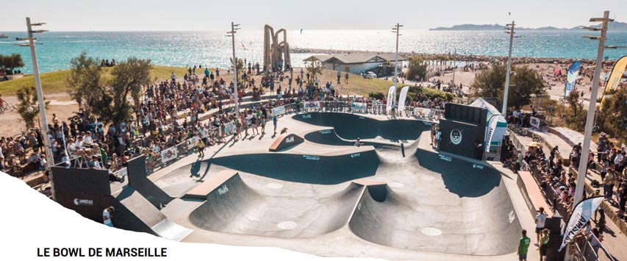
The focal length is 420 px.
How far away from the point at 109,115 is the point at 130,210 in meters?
13.5

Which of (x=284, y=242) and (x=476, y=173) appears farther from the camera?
(x=476, y=173)

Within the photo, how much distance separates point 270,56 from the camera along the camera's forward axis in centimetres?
5572

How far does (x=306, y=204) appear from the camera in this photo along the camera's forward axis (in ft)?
64.1

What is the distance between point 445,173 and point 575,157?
20.9 feet

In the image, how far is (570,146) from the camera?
27.4 m

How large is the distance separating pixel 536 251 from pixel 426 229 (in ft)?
15.3

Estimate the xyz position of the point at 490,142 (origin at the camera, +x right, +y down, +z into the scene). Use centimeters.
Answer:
(913, 61, 2167)

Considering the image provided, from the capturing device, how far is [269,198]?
795 inches

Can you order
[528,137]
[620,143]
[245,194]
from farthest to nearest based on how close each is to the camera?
[528,137] → [620,143] → [245,194]

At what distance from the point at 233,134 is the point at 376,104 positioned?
13130 millimetres

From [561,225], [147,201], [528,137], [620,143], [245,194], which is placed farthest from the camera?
[528,137]

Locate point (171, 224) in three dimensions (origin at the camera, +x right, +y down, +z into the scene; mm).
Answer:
(-4913, 3258, 14555)

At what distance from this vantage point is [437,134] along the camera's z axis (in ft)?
82.2

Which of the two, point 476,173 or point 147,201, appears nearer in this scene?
point 147,201

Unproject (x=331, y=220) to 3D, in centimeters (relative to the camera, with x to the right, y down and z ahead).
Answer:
(73, 370, 1733)

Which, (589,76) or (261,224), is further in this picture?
(589,76)

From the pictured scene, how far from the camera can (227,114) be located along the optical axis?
32.9 metres

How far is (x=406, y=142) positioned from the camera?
3005 centimetres

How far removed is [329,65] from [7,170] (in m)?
57.2

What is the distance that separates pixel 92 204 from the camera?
549 inches

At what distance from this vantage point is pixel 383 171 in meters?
23.9

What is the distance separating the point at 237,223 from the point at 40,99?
28.7ft
